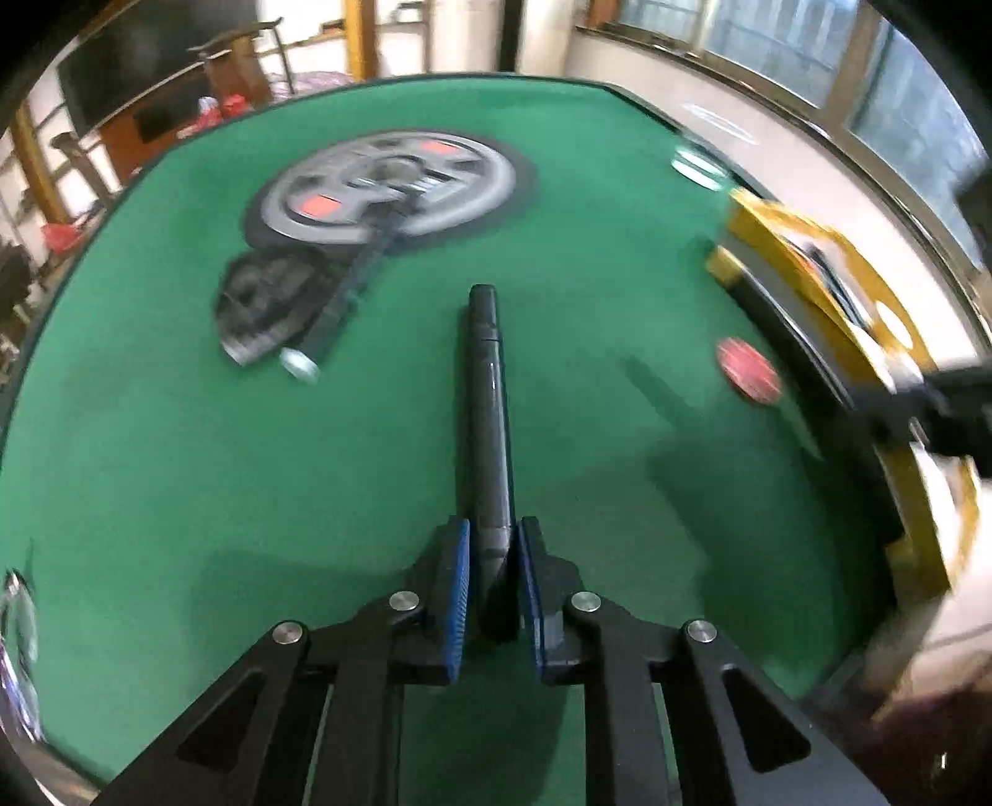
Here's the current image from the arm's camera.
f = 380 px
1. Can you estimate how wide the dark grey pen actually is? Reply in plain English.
Something like 1.4 cm.
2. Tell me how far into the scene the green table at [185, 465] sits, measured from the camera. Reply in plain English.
That's 13.1 cm.
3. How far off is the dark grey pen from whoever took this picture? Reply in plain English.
It's about 13.9 cm away.
